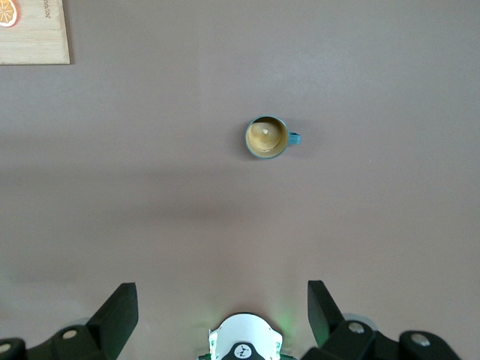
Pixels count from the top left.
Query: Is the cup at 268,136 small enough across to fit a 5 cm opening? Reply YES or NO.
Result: NO
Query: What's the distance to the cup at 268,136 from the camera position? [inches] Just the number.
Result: 24.8
